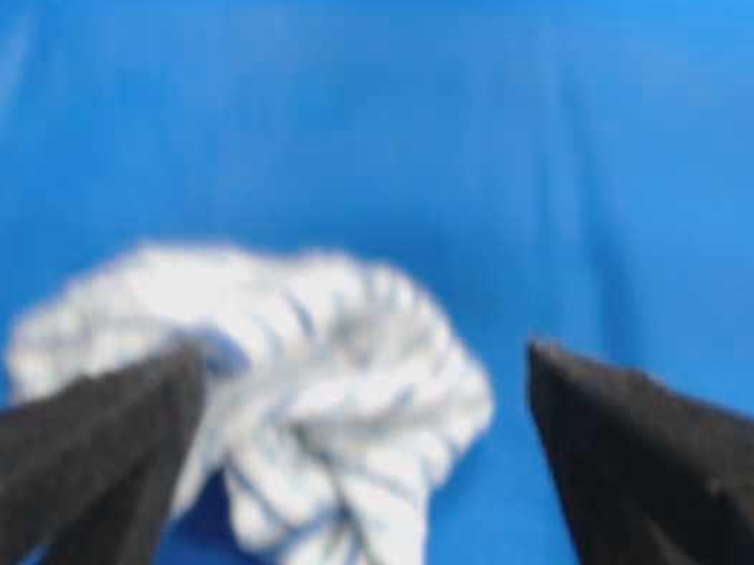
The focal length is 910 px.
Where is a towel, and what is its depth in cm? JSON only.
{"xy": [285, 422], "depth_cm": 28.5}
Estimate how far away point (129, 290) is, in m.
0.307
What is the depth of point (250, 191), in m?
0.416
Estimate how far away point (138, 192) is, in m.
0.414
